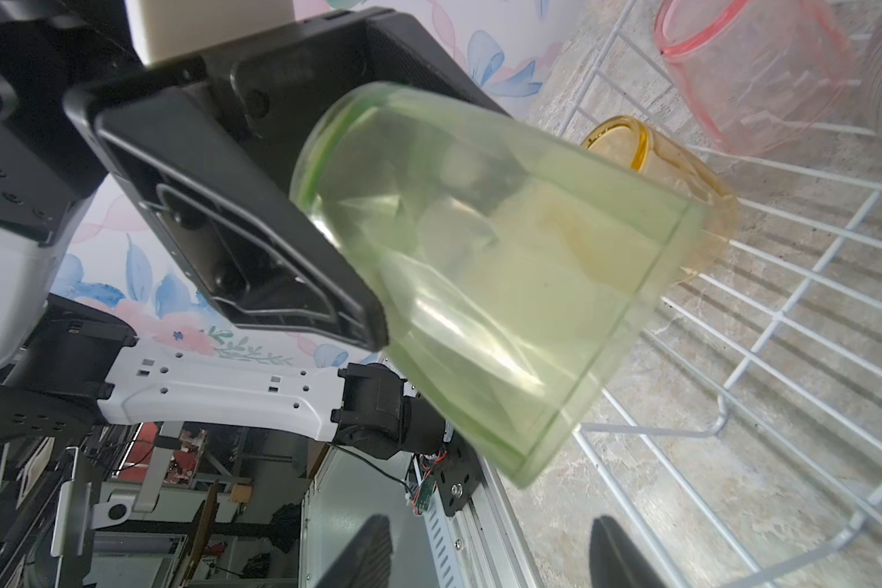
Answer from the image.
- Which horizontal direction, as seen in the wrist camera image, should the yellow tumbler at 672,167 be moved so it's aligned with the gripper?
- Left.
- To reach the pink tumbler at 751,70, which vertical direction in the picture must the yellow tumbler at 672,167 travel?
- Up.
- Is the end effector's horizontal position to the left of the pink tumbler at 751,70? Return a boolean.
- True
